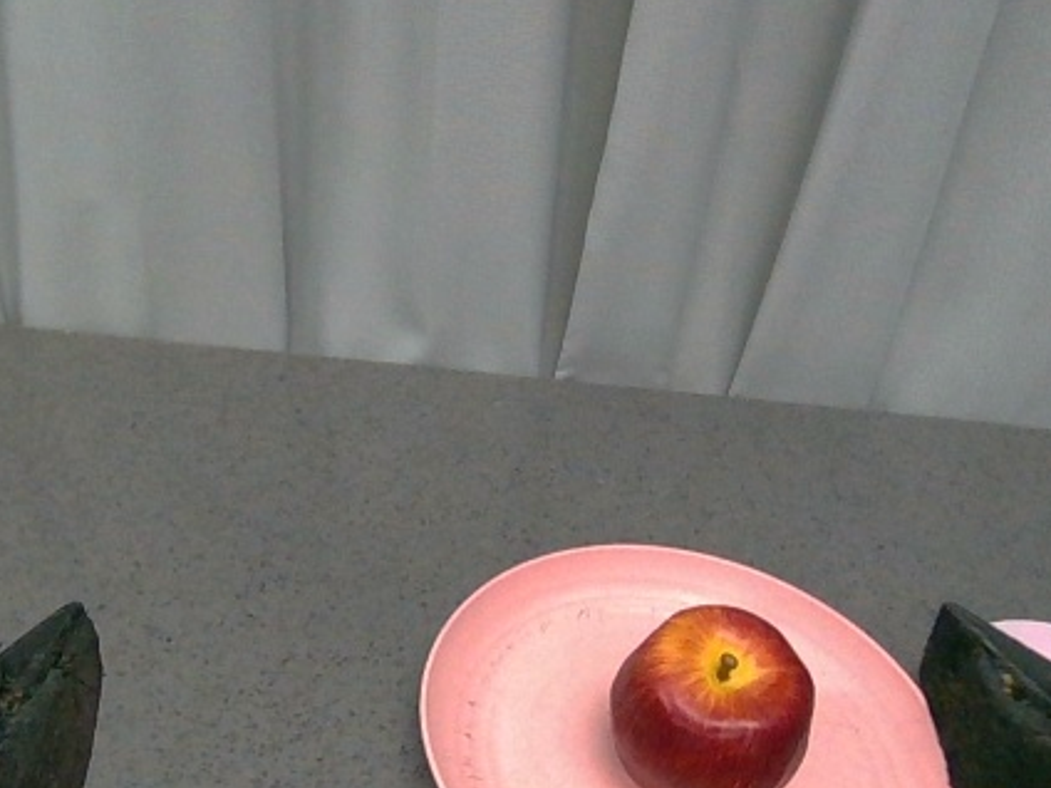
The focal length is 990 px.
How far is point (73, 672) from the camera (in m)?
0.091
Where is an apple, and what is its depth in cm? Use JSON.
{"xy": [712, 700], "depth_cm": 37.8}
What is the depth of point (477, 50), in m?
0.613
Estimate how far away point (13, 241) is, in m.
0.744
